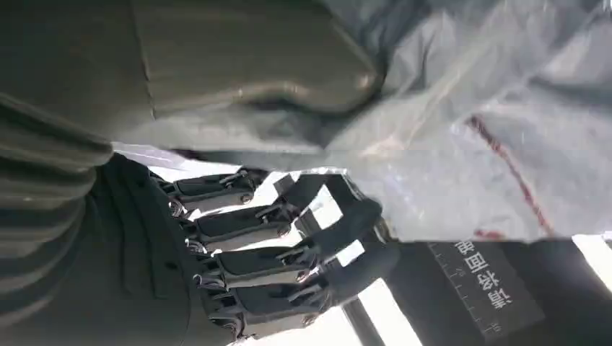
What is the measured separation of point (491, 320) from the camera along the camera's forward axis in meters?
0.255

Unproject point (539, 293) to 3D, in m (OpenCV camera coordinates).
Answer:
(0.185, 0.094, 0.245)

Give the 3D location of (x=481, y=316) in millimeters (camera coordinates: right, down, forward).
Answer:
(145, 117, 257)

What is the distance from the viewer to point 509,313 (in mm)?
251

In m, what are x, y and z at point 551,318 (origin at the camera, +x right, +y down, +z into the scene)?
(0.191, 0.112, 0.242)

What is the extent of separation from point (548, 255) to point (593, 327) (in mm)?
57

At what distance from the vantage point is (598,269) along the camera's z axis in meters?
0.235

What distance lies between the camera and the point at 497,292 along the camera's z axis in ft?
0.834

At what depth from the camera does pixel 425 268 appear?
27.4 centimetres

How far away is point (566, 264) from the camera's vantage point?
241 millimetres

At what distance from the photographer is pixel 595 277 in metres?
0.235

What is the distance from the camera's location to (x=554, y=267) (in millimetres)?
244

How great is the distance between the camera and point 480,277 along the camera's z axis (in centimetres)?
25.9
